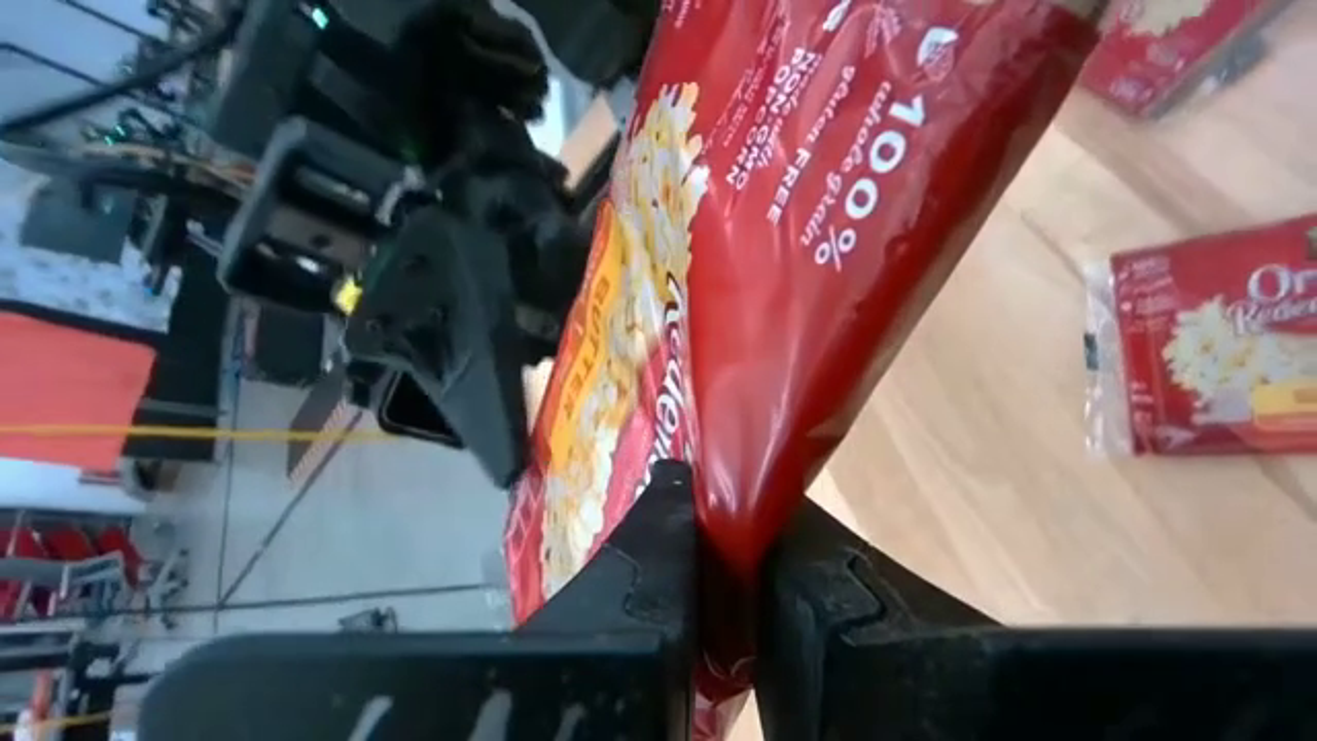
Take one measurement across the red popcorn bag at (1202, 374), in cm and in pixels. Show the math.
Real span ~ 10.5 cm
Edges: (1202, 239), (1202, 453)
Apparent span = 453 - 239 = 214 px
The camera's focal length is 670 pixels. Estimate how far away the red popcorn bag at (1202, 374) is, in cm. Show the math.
Depth = focal length * real span / apparent span = 670 * 10.5 / 214 = 32.9 cm
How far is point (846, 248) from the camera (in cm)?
7.5
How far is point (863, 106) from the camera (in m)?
0.075
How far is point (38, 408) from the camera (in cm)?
416.0
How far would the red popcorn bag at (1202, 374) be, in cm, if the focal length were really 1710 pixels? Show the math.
Depth = focal length * real span / apparent span = 1710 * 10.5 / 214 = 83.9 cm
